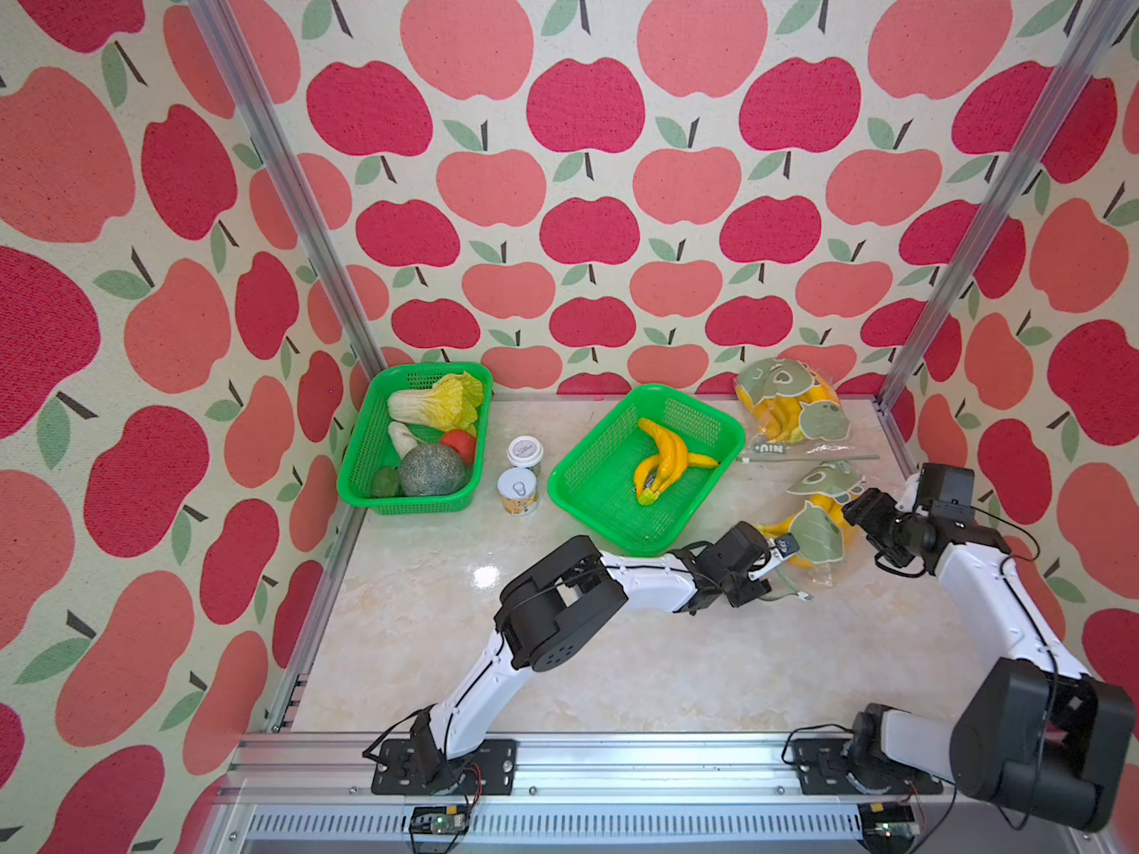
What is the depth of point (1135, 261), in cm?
67.3
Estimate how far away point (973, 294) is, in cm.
98.3
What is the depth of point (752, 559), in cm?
76.0
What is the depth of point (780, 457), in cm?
105.3
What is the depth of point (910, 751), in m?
0.589
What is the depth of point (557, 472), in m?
0.991
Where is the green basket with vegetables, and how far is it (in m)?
(418, 439), 1.111 m
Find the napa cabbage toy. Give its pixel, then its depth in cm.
(453, 403), 108.6 cm
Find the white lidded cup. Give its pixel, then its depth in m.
(525, 452), 1.048 m
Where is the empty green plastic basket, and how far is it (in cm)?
(596, 479), 107.7 cm
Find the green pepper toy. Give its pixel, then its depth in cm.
(386, 482), 101.5 cm
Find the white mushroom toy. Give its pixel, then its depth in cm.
(402, 440), 110.0 cm
